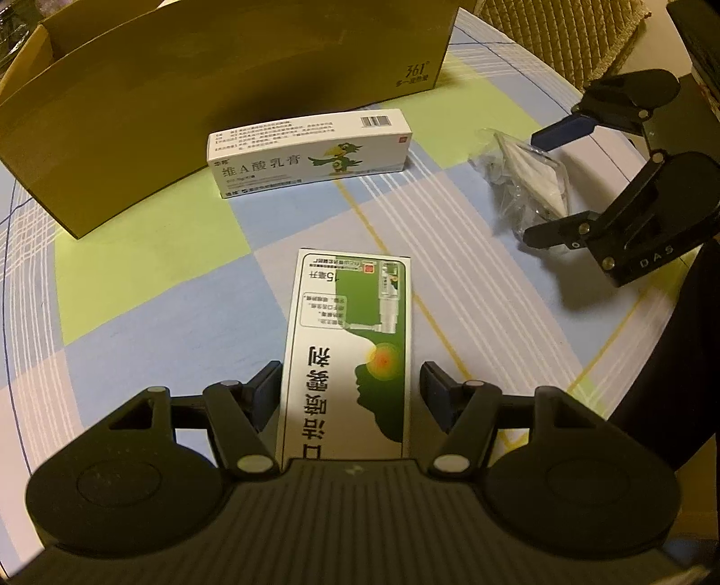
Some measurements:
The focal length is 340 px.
What distance separates the long white ointment box from the camera, in inches? Answer in a sentence. The camera is 7.9 in from the long white ointment box.
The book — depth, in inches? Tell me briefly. I don't see the book anywhere in the frame.
Does the spot at column 424, row 436 or the spot at column 436, row 128 sit farther from the camera? Tell me briefly. That's the spot at column 436, row 128.
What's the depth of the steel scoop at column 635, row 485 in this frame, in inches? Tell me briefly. I can't see the steel scoop here.
Give a pixel on the woven chair, and its distance along the optical axis in inches. column 558, row 35, 23.1 in
Camera distance of the spot at column 150, row 124, in inches? Tell me briefly. 6.6 in or so.
